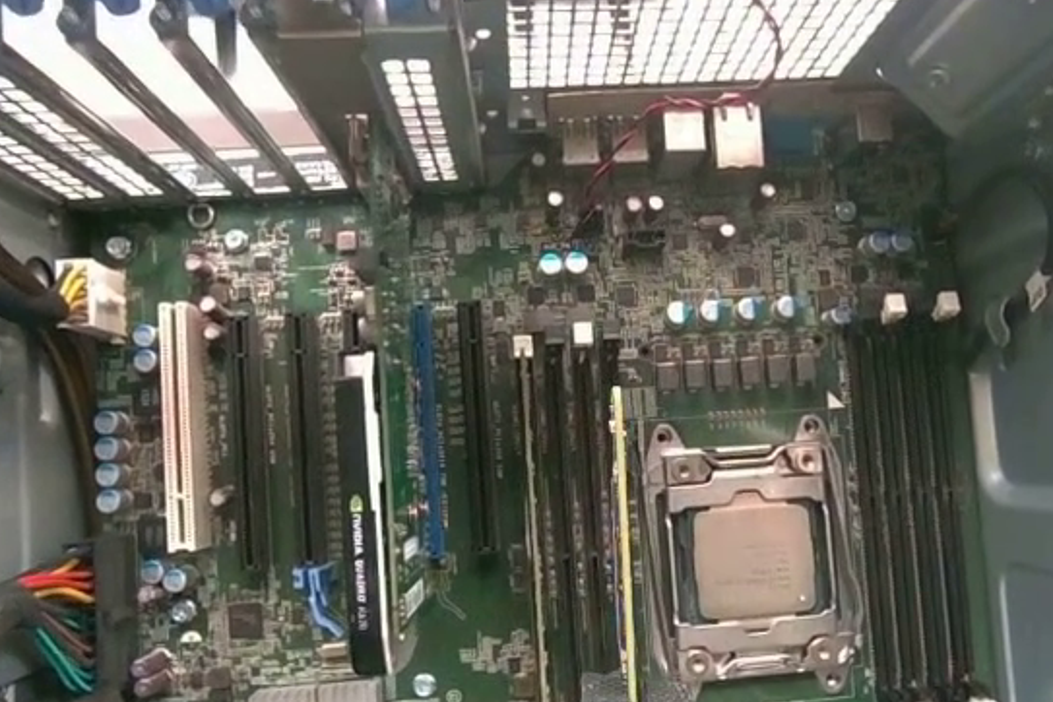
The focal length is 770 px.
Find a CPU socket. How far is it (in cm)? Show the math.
Pixel: (753, 584)
Endpoints: (750, 446), (756, 675)
Apparent size = sqrt((756 - 750)^2 + (675 - 446)^2) = 229 px
Actual size: about 8.3 cm
Depth = focal length * actual size / apparent size = 770 * 8.3 / 229 = 27.9 cm
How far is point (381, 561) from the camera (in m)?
0.208
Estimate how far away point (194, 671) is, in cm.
26.8
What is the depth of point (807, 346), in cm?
29.0
